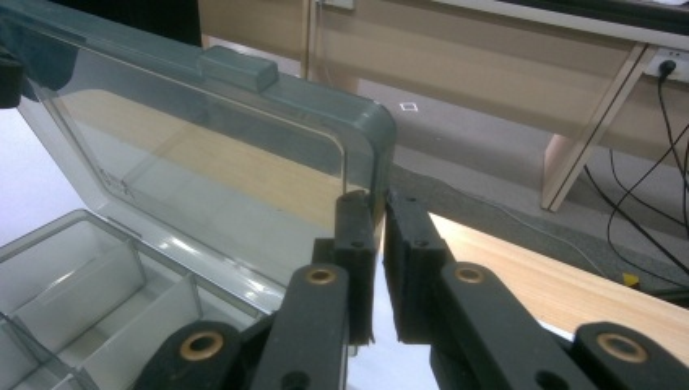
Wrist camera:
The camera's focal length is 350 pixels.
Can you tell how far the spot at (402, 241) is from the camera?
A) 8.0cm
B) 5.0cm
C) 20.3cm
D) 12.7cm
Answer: A
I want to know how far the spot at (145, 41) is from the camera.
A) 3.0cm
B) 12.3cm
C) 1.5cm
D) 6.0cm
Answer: B
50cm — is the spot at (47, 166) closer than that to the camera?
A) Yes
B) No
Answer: A
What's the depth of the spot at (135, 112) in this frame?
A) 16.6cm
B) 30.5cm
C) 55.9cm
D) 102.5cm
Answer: A
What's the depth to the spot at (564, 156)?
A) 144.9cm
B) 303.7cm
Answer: A
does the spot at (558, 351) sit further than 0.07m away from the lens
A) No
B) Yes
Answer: A
